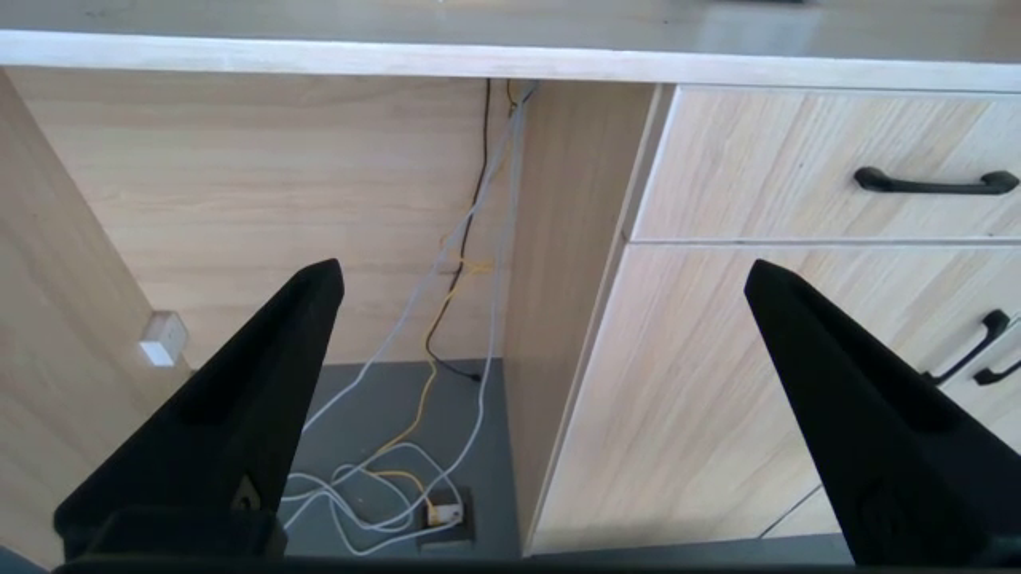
Of the small white box at [165, 337] and the black handle at [991, 185], the one with the larger depth is the small white box.
From one end to the other, the small white box at [165, 337] is roughly 108mm.
